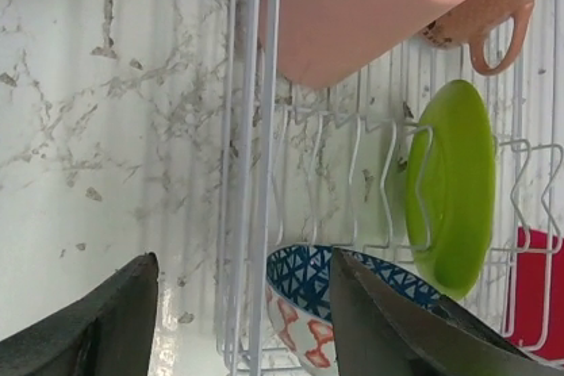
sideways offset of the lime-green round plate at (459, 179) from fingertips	12 centimetres right.
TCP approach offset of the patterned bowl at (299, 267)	12 centimetres.
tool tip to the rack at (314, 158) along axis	20 centimetres.
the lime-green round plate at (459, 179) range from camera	30 centimetres.
